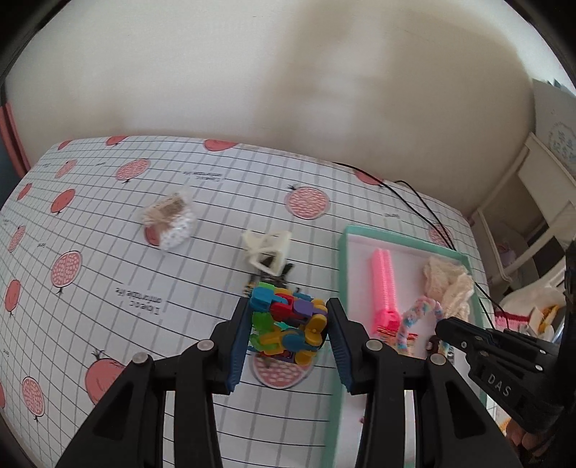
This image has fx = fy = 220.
* **the spot at pixel column 219, row 62 observed depth:** 0.309 m
* **camera range to the spot at pixel column 163, row 215:** 0.233 m
* **the spot at pixel column 279, row 277 or the spot at pixel column 342, row 202 in front:** The spot at pixel column 279, row 277
* **the spot at pixel column 163, row 215 / the spot at pixel column 349, row 408 distance:** 0.293 m
